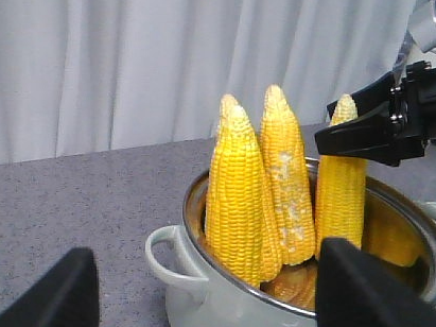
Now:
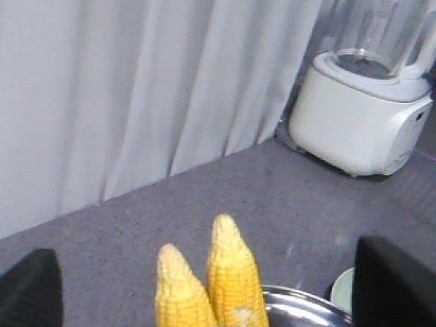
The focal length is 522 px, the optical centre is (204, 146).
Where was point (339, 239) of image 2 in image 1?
[424, 190]
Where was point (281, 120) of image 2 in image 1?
hidden
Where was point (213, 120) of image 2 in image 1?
[313, 86]
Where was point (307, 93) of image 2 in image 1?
hidden
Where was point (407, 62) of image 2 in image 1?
out of view
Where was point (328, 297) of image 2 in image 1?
hidden
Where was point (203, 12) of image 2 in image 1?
out of view
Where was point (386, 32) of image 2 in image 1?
out of view
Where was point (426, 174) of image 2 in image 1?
out of view
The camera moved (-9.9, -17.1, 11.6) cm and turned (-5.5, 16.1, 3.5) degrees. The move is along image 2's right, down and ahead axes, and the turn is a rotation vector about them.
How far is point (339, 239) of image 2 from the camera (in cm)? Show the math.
Same point in image 1: (424, 190)
Lens distortion: small
Corrected for the turn = (424, 190) rotated by (5.5, -16.1, -3.5) degrees = (266, 130)
Parallax in y = 130 − 239 = -109 px
Pixels from centre = 130 − 146 = -16 px
Depth = (focal length × move down − pixels from centre × move ahead) / parallax = (522 × (-17.1) − (-16) × 11.6) / (-109) = (-8926.2 − (-185.6)) / (-109) = -8740.6 / (-109) = 80.2 cm
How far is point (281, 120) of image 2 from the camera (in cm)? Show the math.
Same point in image 1: hidden, so can't triangulate
Estimated depth ≈ 99.9 cm
